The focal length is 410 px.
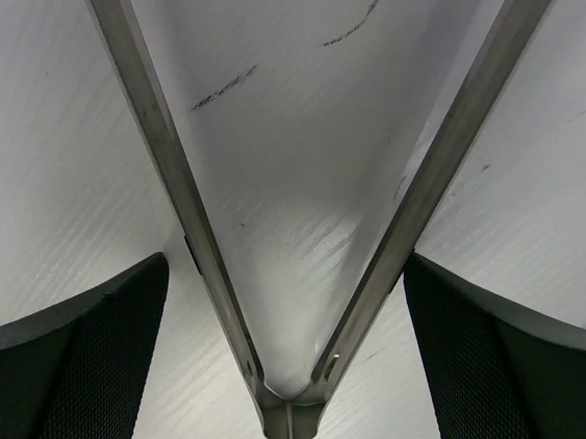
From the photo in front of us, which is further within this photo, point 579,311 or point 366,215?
point 579,311

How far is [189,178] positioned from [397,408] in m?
0.149

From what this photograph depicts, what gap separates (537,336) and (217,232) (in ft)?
0.338

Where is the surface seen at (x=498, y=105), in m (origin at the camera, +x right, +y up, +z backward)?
(0.063, 0.035, -0.125)

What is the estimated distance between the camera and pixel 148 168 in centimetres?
13.4

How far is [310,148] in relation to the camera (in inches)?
5.17

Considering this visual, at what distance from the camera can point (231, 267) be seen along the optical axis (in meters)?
0.155

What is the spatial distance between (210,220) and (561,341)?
0.108m

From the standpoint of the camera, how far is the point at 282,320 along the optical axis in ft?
0.552

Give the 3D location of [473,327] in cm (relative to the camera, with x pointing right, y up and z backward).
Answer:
(4.3, -2.6, -9.8)

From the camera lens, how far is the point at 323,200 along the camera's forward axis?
14.1cm

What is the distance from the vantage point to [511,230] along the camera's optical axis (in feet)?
0.482

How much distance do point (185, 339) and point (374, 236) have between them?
0.298 feet

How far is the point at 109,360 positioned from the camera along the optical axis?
10.3 centimetres

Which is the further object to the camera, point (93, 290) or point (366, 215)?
point (366, 215)

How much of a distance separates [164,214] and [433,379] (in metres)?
0.103

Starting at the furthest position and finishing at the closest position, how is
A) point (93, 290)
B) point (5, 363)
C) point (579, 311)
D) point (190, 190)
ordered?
point (579, 311), point (190, 190), point (93, 290), point (5, 363)

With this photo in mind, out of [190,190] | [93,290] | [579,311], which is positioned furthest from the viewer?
[579,311]

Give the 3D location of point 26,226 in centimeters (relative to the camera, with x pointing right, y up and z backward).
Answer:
(-9.5, -0.2, -14.5)

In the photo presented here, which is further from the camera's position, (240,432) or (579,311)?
(240,432)

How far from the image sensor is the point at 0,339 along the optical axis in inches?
2.96

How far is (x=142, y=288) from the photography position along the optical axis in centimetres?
12.6

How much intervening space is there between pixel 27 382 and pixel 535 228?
0.156m
